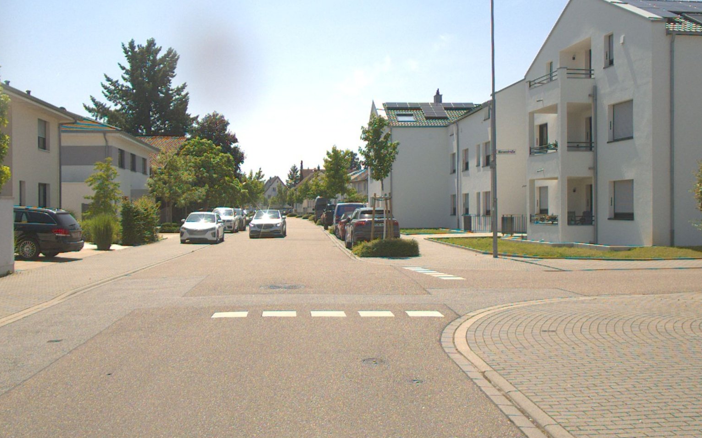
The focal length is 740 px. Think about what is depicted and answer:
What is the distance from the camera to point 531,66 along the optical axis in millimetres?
36243

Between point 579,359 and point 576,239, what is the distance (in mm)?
23641

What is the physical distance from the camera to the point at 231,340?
8.56 m

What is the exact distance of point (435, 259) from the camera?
2202 cm

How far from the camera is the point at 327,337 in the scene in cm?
876

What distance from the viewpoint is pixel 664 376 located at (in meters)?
6.69

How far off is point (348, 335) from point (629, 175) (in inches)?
852

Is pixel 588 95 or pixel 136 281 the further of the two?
pixel 588 95

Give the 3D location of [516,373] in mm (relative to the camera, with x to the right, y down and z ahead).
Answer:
(1551, 1382, 6949)

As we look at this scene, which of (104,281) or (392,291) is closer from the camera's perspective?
(392,291)

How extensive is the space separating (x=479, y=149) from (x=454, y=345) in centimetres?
3937

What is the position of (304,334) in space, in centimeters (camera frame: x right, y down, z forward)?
(-55, 132, 888)

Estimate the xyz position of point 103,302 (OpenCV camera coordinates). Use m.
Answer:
(-4.22, 1.35, 12.61)

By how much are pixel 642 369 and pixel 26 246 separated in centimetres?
1964

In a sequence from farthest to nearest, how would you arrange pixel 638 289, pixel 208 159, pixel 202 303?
pixel 208 159 > pixel 638 289 > pixel 202 303

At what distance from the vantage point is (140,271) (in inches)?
758

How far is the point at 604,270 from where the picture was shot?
58.4 ft

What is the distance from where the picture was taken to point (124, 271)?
18.9m

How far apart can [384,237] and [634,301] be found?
539 inches

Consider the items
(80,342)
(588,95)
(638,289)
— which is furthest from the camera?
(588,95)

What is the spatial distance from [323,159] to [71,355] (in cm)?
4238

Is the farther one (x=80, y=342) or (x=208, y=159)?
(x=208, y=159)

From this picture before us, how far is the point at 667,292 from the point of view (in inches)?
524
